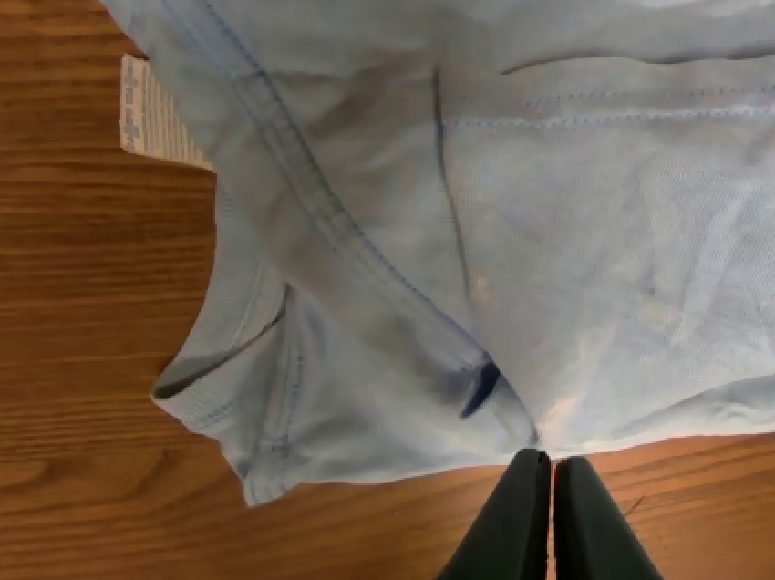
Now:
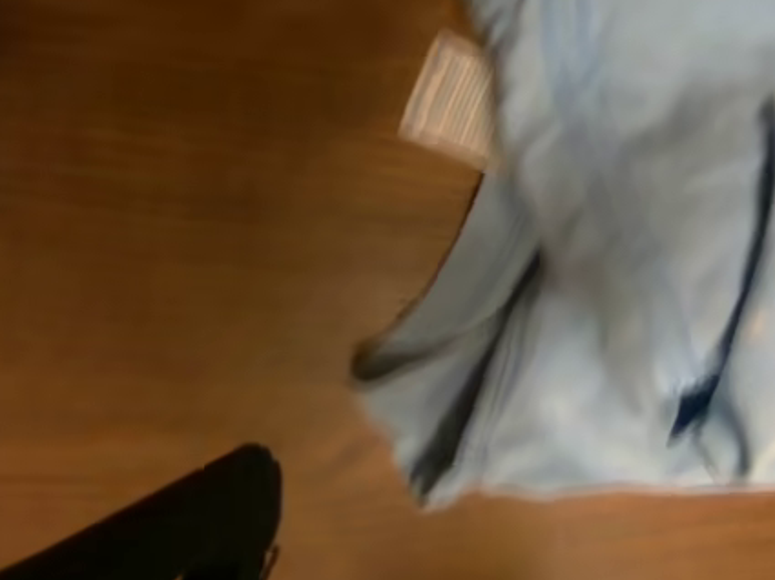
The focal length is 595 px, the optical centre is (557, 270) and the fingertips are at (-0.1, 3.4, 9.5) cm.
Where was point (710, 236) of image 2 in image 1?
[410, 207]
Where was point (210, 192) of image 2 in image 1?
out of view
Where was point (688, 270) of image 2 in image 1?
[403, 244]
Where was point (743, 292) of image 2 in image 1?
[462, 259]
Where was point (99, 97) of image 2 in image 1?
out of view
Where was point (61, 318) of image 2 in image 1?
out of view
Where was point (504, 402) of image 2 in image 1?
[297, 397]
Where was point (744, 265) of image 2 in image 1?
[454, 231]
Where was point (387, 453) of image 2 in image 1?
[217, 452]
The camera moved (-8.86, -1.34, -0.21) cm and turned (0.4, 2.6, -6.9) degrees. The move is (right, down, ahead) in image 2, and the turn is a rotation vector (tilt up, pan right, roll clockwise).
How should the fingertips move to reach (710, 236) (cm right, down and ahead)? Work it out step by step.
In image 1: (410, 207)
Lens distortion: small
With the camera's turn undone = (410, 207) rotated by (-0.4, -2.6, 6.9) degrees = (390, 191)
Shift in x = 390 - 710 = -320 px
Pixels from centre = 390 - 557 = -167 px
Depth = (focal length * move right - pixels from centre * move ahead) / shift = (595 * (-8.86) - (-167) * (-0.21)) / (-320) = (-5271.7 - 35.07) / (-320) = -5306.77 / (-320) = 16.6 cm
Right of the camera = (x - centre x) * depth / focal length = (710 - 557) * 16.6 / 595 = 4.3 cm
Down from the camera = (y - centre y) * depth / focal length = (236 - 270) * 16.6 / 595 = -0.9 cm
Offset = (right, down, depth) - fingertips = (4.3, -0.9, 16.6) - (-0.1, 3.4, 9.5) = (4.4, -4.3, 7.1) cm
If I closed now, would that point be between the fingertips? no
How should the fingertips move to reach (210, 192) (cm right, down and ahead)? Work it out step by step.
In image 1: out of view, so can't triangulate
Depth by eye ~ 15.9 cm
Right of the camera = (x - centre x) * depth / focal length = (210 - 557) * 15.9 / 595 = -9.3 cm
Down from the camera = (y - centre y) * depth / focal length = (192 - 270) * 15.9 / 595 = -2.1 cm
Offset = (right, down, depth) - fingertips = (-9.3, -2.1, 15.9) - (-0.1, 3.4, 9.5) = (-9.2, -5.5, 6.4) cm
If I closed now, would that point be between the fingertips? no
